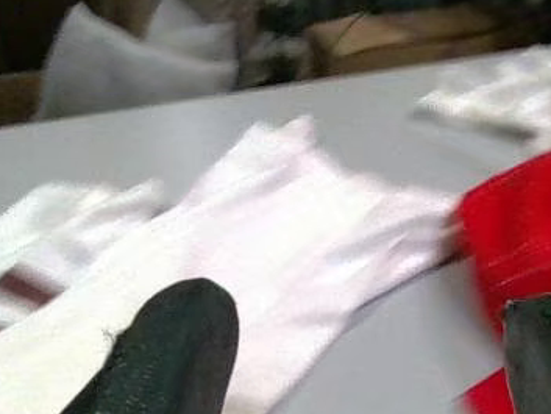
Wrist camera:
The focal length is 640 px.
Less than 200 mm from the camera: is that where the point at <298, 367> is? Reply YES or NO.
NO.
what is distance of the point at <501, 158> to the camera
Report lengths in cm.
That's 46.8 cm.
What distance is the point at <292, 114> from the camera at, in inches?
Depth: 23.1 in.
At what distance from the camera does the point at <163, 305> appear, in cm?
Around 9.0 cm.
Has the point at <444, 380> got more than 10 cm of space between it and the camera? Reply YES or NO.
YES.
